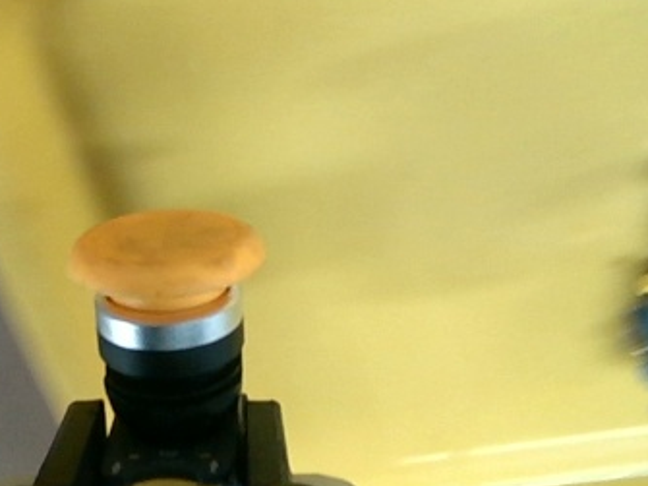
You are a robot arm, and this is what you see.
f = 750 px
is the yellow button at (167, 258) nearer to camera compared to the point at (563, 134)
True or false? True.
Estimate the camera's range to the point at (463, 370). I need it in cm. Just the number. 26.7
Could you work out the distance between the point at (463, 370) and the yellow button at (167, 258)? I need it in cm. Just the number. 16.0
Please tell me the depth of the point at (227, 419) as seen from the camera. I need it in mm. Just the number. 141
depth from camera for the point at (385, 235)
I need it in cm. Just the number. 23.5
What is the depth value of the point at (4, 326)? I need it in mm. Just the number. 248
